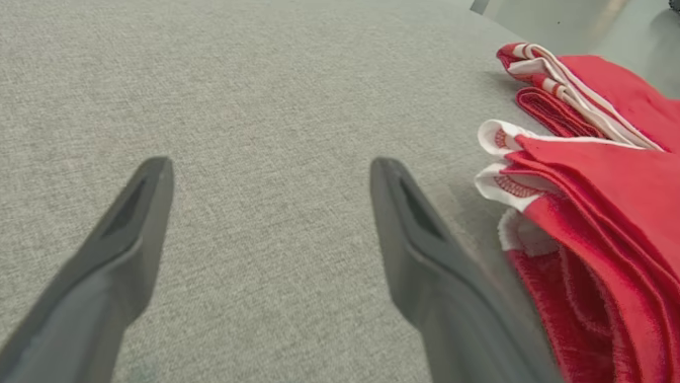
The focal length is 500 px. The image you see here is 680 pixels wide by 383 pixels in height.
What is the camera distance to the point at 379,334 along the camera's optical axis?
186mm

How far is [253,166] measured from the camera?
0.730ft

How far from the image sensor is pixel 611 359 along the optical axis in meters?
0.20

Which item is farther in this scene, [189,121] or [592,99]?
[592,99]

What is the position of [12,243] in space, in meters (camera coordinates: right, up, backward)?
(-0.106, -0.018, -0.149)

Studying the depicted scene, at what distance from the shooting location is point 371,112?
297mm

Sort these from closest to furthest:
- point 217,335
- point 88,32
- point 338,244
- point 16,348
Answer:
point 16,348 → point 217,335 → point 338,244 → point 88,32

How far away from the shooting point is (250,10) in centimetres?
35.4

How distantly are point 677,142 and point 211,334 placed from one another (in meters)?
0.36

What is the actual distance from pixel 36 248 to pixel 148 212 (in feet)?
0.29

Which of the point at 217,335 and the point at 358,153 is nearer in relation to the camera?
the point at 217,335

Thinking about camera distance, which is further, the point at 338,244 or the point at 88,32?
the point at 88,32

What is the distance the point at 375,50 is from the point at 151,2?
164 millimetres

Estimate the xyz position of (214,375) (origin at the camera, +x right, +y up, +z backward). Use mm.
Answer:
(-38, -55, -150)

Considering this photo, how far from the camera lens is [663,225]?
0.21m

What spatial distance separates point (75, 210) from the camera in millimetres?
167

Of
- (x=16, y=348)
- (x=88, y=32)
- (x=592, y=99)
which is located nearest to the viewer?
(x=16, y=348)

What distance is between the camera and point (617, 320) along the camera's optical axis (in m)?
0.19

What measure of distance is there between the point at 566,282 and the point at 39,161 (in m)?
0.21

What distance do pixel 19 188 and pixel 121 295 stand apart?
0.12 m

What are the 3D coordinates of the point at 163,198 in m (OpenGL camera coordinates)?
(-0.035, -0.002, -0.096)

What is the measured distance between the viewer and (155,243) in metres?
0.09
